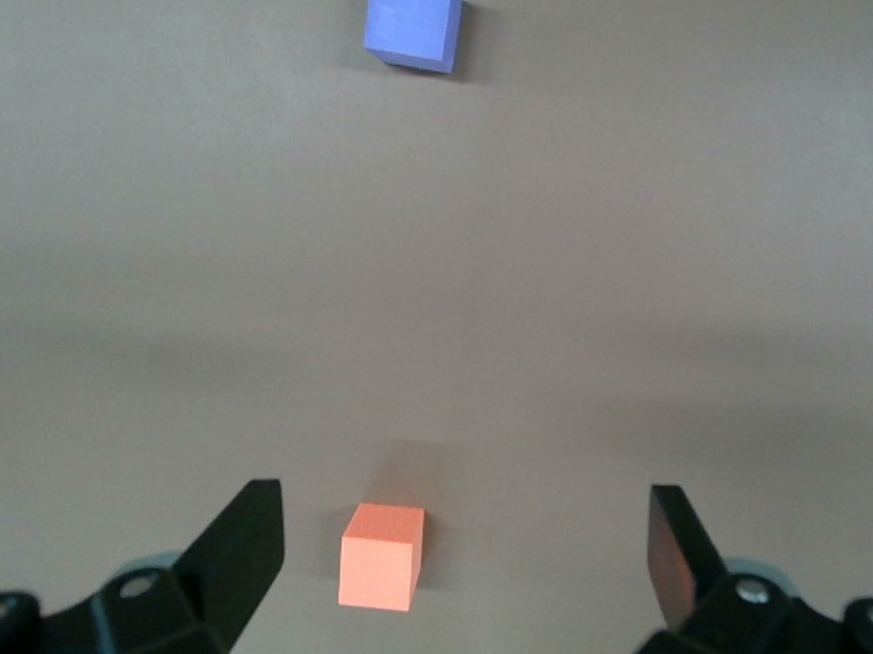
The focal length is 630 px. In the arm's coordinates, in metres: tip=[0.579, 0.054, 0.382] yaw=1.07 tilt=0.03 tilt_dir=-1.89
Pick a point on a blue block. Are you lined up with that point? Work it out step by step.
Blue block: pixel (413, 21)
Where the gripper would land: (507, 283)
Offset right in the image ≈ -0.065 m
Offset up in the image ≈ 0.204 m
Image right, in the arm's axes = (cos(yaw), sin(yaw)) = (cos(1.07), sin(1.07)) = (0.480, 0.877)
Image up, in the arm's axes = (-sin(yaw), cos(yaw)) = (-0.877, 0.480)
Move = offset right * image right + offset up * image up = -0.065 * (0.480, 0.877) + 0.204 * (-0.877, 0.480) = (-0.210, 0.041) m
Target = tip + move = (0.579, 0.054) + (-0.210, 0.041) = (0.369, 0.095) m
Distance to move = sqrt((-0.210)^2 + 0.041^2) = 0.214 m
Lined up (within 0.02 m)? 0.214 >= 0.02, so no
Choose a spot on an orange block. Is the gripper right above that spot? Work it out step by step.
Orange block: pixel (381, 556)
Where the gripper would land: (507, 283)
Offset right in the image ≈ -0.106 m
Offset up in the image ≈ -0.225 m
Image right, in the arm's axes = (cos(yaw), sin(yaw)) = (cos(1.07), sin(1.07)) = (0.480, 0.877)
Image up, in the arm's axes = (-sin(yaw), cos(yaw)) = (-0.877, 0.480)
Move = offset right * image right + offset up * image up = -0.106 * (0.480, 0.877) + (-0.225) * (-0.877, 0.480) = (0.146, -0.201) m
Target = tip + move = (0.579, 0.054) + (0.146, -0.201) = (0.725, -0.147) m
Distance to move = sqrt(0.146^2 + (-0.201)^2) = 0.248 m
Lined up (within 0.02 m)? 0.248 >= 0.02, so no
